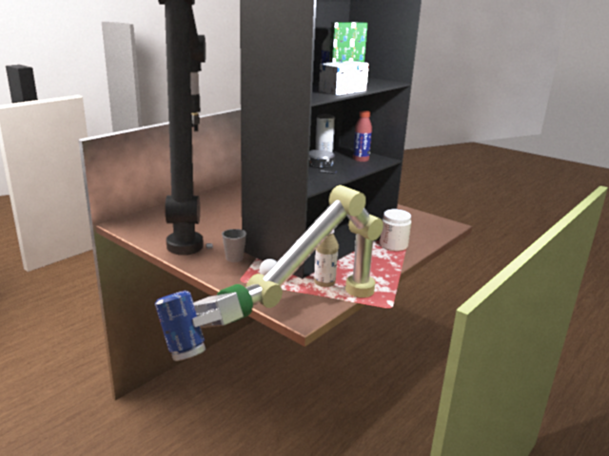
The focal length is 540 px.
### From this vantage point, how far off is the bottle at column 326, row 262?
approx. 1.4 m

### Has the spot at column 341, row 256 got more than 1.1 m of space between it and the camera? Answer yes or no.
yes

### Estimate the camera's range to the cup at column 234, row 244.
approx. 1.5 m

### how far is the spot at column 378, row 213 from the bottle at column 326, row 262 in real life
approx. 0.5 m

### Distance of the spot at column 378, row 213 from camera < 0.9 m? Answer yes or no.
no

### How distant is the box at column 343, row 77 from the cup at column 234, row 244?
approx. 0.5 m

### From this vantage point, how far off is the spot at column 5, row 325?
approx. 2.5 m

